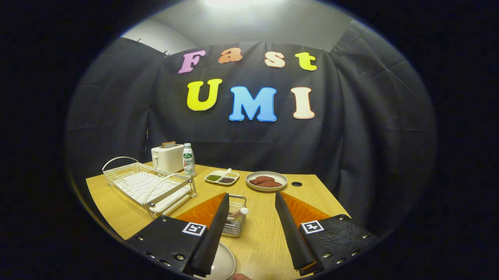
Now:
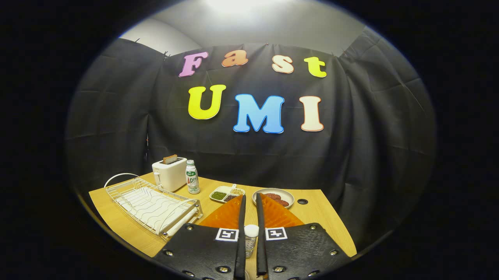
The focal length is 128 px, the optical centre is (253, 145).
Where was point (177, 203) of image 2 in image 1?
[171, 181]
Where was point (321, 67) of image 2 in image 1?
[311, 61]
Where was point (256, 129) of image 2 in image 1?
[250, 117]
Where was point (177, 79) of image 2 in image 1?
[176, 75]
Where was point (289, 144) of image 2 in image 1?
[282, 131]
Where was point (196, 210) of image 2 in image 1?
[190, 189]
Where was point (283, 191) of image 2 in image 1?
[276, 174]
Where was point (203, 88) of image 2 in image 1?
[201, 83]
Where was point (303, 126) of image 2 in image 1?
[295, 115]
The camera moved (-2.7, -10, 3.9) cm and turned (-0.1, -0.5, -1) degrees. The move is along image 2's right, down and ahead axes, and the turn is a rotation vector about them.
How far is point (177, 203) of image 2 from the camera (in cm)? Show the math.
Same point in image 1: (171, 181)
Lens distortion: too large to triangulate
Depth by eye: about 41.7 cm
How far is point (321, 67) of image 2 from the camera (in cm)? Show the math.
Same point in image 1: (311, 61)
Lens distortion: too large to triangulate
Depth by eye: about 75.9 cm
